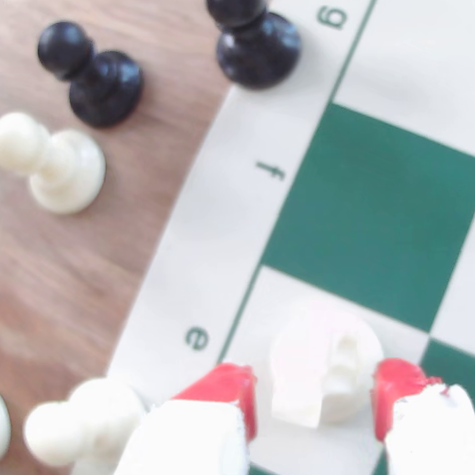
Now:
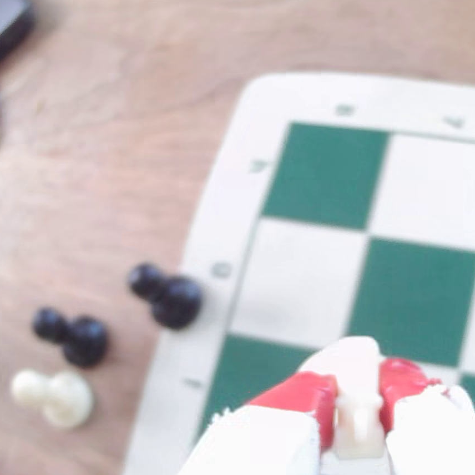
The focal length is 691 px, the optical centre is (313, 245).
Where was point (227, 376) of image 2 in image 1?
[321, 167]
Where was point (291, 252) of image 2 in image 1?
[437, 14]
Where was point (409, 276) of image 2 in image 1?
out of view
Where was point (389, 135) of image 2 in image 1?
out of view
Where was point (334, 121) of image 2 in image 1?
out of view
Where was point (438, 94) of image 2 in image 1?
out of view
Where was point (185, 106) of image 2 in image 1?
out of view
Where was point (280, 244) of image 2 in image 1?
out of view
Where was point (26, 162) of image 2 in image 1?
out of view
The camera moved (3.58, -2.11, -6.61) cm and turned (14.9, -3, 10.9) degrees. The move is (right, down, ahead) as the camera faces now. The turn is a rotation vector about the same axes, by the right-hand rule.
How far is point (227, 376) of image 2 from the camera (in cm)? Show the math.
In image 1: (321, 167)
Lens distortion: small
With the camera's turn undone = (321, 167) rotated by (-14.9, 3, -10.9) degrees = (360, 343)
Parallax in x = 360 - 227 = 133 px
Pixels from centre = 360 - 313 = 47 px
Depth = (focal length * move right - pixels from centre * move ahead) / parallax = (691 * 3.58 - 47 * (-6.61)) / 133 = (2473.78 - (-310.67)) / 133 = 2784.45 / 133 = 20.9 cm
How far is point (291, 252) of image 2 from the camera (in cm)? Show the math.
In image 1: (437, 14)
Lens distortion: too large to triangulate
Estimated depth ≈ 21.8 cm
